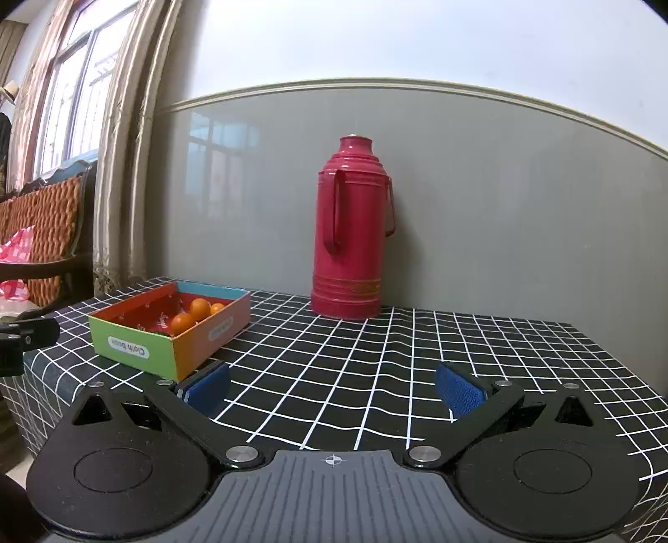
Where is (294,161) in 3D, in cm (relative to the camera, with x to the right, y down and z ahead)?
(-9.0, -31.1, 72.2)

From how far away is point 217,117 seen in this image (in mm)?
751

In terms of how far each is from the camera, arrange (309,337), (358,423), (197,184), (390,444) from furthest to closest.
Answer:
(197,184) → (309,337) → (358,423) → (390,444)

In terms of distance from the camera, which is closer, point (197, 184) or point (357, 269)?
point (357, 269)

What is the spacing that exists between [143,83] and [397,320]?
100.2 cm

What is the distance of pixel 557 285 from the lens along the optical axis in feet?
2.011

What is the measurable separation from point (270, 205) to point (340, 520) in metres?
0.773

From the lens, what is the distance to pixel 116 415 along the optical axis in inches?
2.39

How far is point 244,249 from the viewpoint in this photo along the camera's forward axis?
2.610 feet

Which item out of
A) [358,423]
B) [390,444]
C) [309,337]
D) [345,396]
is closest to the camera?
[390,444]

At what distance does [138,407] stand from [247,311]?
46.1cm

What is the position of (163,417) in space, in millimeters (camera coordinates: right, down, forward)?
(-45, 34, 70)

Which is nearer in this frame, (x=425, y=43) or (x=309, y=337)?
(x=309, y=337)

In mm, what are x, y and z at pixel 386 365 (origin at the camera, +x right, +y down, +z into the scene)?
(76, 106, 417)

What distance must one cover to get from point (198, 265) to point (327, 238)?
47.8 cm

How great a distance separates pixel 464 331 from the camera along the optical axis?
22.07 inches

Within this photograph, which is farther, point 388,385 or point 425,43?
point 425,43

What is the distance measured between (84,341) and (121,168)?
588mm

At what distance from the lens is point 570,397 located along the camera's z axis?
6.7 cm

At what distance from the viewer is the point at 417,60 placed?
61.0 cm

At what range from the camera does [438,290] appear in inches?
27.23

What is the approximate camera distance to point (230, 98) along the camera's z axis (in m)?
0.730

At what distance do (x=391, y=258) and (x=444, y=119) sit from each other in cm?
35.8
